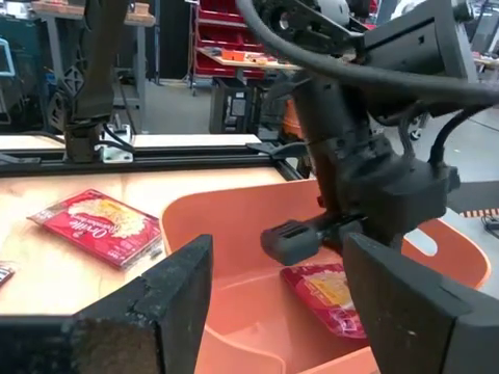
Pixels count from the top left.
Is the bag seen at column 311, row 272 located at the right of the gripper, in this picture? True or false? True
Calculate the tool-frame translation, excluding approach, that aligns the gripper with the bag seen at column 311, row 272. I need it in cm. Right: 6.7 cm, down: 17.4 cm
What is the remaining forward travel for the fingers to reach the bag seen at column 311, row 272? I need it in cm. 23.8 cm
